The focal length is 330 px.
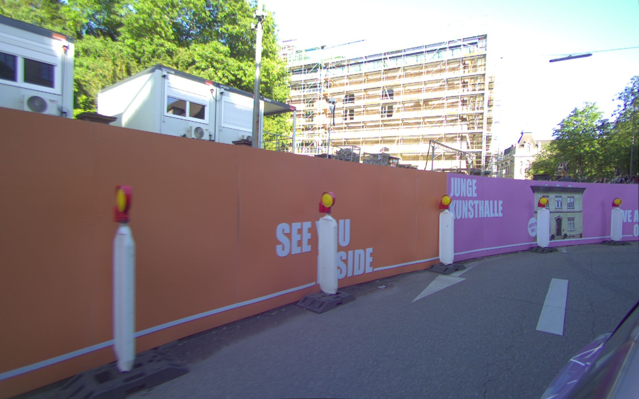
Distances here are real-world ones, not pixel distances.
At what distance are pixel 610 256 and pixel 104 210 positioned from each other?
429 inches

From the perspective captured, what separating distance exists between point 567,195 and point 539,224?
176 centimetres

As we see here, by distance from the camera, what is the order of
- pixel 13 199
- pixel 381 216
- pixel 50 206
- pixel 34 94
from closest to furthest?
1. pixel 13 199
2. pixel 50 206
3. pixel 381 216
4. pixel 34 94

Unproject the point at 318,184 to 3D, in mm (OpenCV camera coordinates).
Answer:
(49, -158, 4843)

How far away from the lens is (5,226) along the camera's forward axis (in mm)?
2265

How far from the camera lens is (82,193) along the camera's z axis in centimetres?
263

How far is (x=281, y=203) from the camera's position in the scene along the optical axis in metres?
4.30

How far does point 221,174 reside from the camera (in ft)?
12.0

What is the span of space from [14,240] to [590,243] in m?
13.8

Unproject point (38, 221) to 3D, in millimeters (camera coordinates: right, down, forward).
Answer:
(-2029, 186, 2423)

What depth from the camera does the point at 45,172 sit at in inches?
95.1

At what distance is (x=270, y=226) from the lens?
13.6 feet

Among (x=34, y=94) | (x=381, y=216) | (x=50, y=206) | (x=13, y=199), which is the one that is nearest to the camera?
(x=13, y=199)

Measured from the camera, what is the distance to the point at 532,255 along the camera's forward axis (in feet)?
28.0

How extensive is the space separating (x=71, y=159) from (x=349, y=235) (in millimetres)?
3828

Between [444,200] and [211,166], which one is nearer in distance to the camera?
[211,166]

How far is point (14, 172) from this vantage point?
2287 millimetres

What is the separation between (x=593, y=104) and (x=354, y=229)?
4616 cm

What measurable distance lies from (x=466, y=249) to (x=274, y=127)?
81.5ft

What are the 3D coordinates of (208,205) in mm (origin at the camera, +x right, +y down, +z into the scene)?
(-1144, 106, 3551)

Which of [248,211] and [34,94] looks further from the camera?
[34,94]

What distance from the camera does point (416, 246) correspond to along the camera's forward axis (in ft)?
21.4

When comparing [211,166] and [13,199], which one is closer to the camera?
[13,199]
